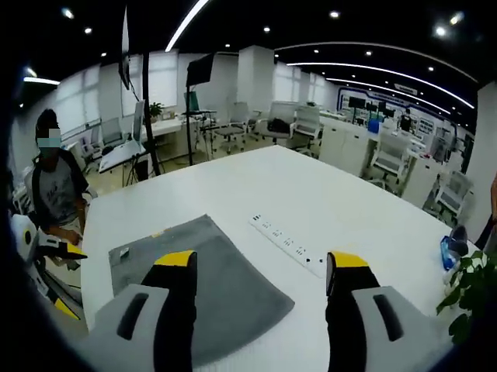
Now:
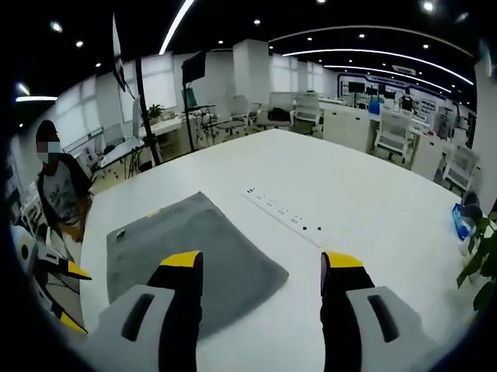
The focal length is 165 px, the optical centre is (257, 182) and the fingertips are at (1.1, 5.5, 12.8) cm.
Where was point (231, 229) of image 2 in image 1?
[239, 258]
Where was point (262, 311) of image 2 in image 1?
[271, 334]
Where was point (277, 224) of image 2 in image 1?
[283, 255]
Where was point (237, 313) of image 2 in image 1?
[245, 339]
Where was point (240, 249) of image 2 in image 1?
[248, 277]
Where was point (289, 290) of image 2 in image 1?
[294, 316]
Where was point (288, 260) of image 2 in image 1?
[294, 290]
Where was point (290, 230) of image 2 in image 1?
[295, 262]
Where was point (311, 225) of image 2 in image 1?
[314, 257]
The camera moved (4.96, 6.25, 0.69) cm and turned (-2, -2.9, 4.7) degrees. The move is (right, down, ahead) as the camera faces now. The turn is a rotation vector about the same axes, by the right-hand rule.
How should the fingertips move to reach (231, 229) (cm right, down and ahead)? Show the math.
In image 1: (239, 258)
Lens distortion: small
With the camera's turn undone = (239, 258) rotated by (2, 2.9, -4.7) degrees = (254, 252)
Parallax in x = 254 - 231 = 23 px
Pixels from centre = 254 - 257 = -3 px
Depth = (focal length * move right - pixels from centre * move ahead) / parallax = (165 * 4.96 - (-3) * 0.69) / 23 = (818.4 - (-2.07)) / 23 = 820.47 / 23 = 35.7 cm
Right of the camera: about -5.7 cm
Down from the camera: about 10.7 cm
Offset = (right, down, depth) - fingertips = (-5.7, 10.7, 35.7) - (1.1, 5.5, 12.8) = (-6.8, 5.2, 22.9) cm
Between the fingers? no
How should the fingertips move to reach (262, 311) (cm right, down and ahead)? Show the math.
In image 1: (271, 334)
Lens distortion: too large to triangulate
Depth: about 19.7 cm
Right of the camera: about 0.9 cm
Down from the camera: about 20.0 cm
Offset = (right, down, depth) - fingertips = (0.9, 20.0, 19.7) - (1.1, 5.5, 12.8) = (-0.2, 14.5, 6.9) cm
Between the fingers? no
